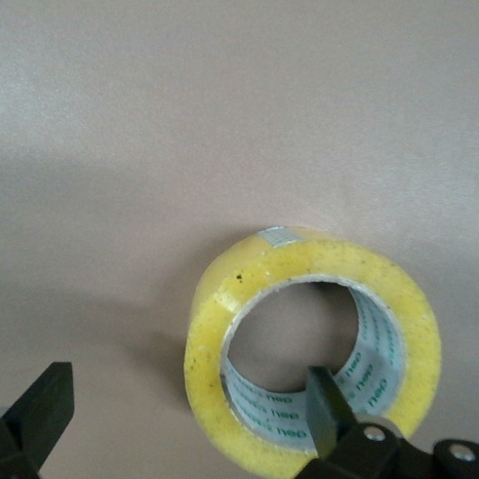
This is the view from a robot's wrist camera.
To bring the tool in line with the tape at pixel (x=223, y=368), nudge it right.
